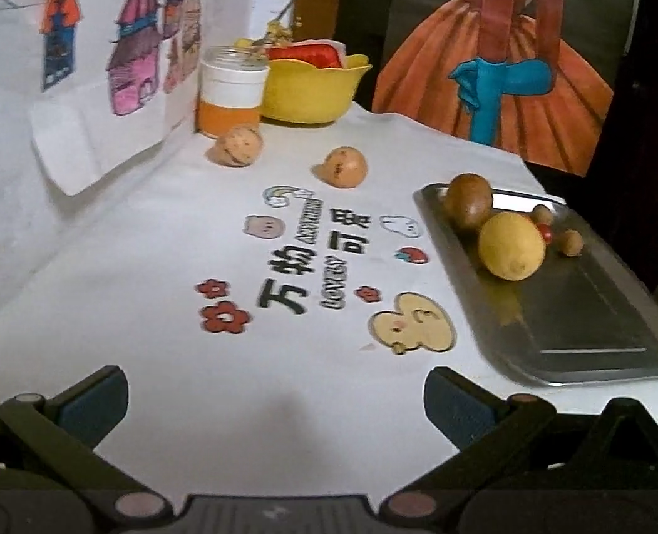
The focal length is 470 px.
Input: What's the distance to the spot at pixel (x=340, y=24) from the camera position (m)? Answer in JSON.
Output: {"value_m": 0.904}
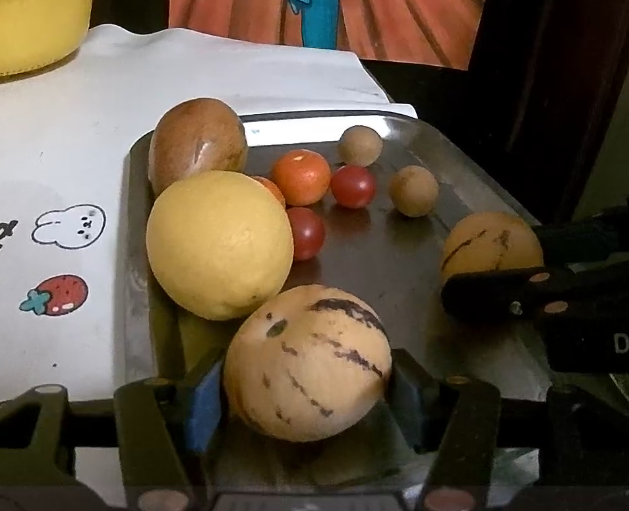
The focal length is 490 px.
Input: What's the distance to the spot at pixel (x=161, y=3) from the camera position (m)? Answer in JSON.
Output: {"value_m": 0.725}
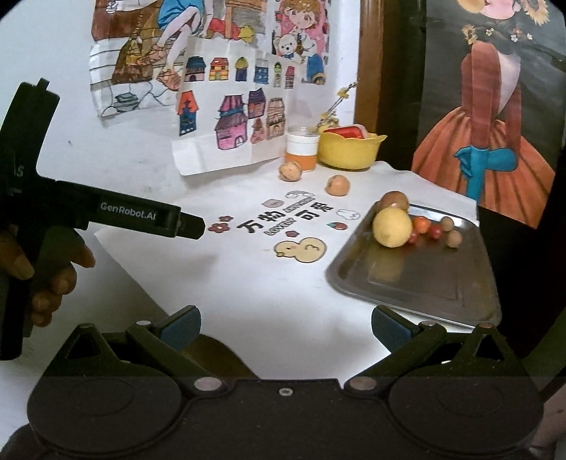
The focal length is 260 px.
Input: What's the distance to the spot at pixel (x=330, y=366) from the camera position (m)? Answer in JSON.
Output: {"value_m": 0.196}
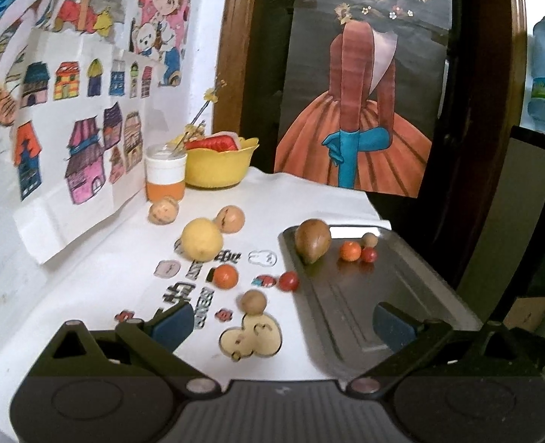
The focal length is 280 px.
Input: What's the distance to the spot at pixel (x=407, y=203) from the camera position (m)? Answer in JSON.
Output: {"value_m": 1.059}
